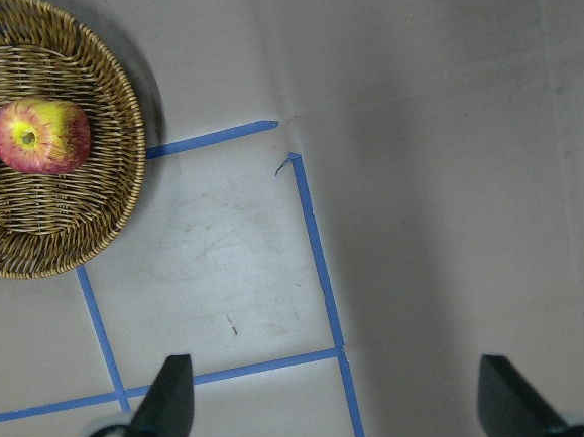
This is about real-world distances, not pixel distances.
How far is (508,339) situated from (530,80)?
250mm

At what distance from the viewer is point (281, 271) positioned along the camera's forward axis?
1.522 feet

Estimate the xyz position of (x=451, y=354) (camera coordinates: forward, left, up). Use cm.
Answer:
(47.3, -16.0, -13.8)

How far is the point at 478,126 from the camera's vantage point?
43.2 centimetres

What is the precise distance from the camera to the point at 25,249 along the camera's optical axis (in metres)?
0.450

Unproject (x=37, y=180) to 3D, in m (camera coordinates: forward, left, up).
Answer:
(0.450, 0.246, 0.037)

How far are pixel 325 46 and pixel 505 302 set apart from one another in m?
0.301

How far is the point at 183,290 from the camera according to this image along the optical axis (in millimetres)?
471

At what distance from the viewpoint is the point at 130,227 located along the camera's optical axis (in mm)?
461

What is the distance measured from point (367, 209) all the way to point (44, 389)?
0.390m

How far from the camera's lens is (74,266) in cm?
42.6

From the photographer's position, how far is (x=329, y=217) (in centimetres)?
45.3

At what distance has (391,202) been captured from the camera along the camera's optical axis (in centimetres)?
44.8

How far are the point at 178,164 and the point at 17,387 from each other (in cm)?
30.1

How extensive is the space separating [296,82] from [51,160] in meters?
0.221

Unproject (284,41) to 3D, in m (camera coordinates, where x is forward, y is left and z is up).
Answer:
(0.425, 0.006, 0.161)

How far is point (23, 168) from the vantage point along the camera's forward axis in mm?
385

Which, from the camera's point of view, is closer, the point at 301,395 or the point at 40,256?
the point at 40,256

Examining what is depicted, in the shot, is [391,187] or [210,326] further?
[210,326]

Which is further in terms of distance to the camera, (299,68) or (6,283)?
(6,283)

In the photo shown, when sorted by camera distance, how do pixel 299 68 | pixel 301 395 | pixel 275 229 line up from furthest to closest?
pixel 301 395
pixel 275 229
pixel 299 68

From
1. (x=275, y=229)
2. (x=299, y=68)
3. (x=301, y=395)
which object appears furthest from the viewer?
(x=301, y=395)

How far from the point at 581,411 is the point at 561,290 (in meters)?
0.133
